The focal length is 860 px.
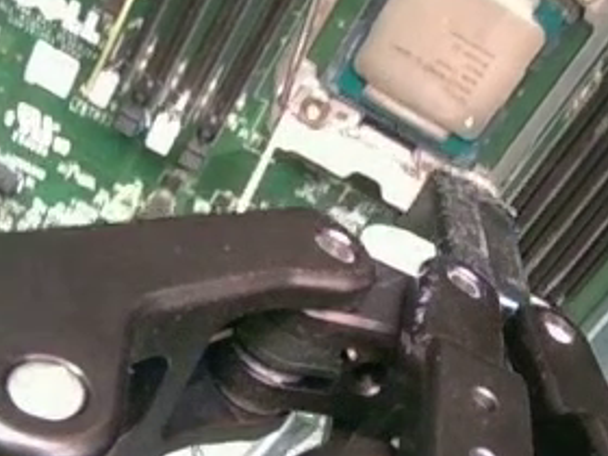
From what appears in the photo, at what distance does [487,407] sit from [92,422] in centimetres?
4.2

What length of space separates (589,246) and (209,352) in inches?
7.63

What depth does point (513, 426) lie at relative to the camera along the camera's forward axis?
88 mm

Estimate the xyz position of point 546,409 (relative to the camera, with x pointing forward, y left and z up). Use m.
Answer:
(0.106, -0.031, -0.023)

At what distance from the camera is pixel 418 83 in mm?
249

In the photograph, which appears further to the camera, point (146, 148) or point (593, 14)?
point (146, 148)

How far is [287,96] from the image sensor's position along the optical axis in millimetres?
257

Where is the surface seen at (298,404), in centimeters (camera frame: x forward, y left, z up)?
(11.1, 0.1, -2.3)

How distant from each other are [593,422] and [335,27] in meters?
0.18

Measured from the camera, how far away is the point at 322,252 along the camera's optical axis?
0.11m

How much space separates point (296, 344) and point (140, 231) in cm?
2.5

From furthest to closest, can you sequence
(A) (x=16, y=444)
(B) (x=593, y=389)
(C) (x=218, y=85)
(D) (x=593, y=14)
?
1. (C) (x=218, y=85)
2. (D) (x=593, y=14)
3. (B) (x=593, y=389)
4. (A) (x=16, y=444)

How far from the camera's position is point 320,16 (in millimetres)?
250

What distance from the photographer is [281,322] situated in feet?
0.35

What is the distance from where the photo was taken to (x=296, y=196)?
0.917ft

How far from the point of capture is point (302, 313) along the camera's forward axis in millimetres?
106

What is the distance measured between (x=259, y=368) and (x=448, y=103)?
6.23 inches

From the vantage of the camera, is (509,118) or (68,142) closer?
(509,118)

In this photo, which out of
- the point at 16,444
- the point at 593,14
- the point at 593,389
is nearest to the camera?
the point at 16,444

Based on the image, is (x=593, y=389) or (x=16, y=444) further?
(x=593, y=389)

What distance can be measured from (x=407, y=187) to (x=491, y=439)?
0.18 metres

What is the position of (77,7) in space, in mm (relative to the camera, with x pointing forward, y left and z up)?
(260, 65, 63)

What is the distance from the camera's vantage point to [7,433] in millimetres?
65
